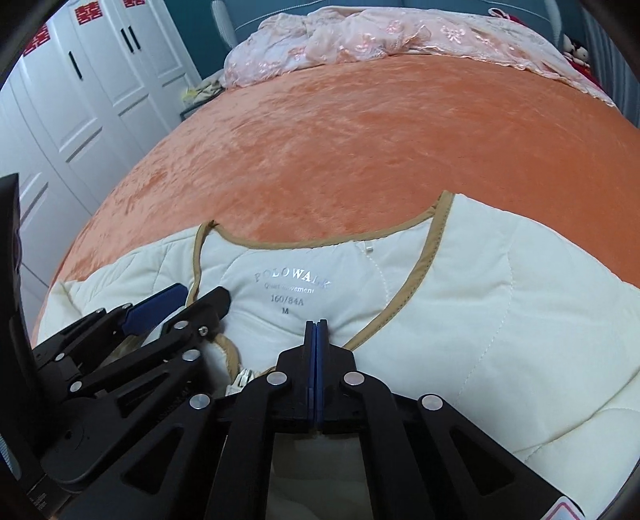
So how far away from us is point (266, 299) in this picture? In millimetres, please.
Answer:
Point (266, 299) sits about 131mm away.
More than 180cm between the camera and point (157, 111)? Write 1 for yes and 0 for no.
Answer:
0
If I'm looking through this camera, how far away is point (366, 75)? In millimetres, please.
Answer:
402mm or so.
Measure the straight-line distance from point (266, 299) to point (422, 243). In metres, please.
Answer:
roughly 0.088m
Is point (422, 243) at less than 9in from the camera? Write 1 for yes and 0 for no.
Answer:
1
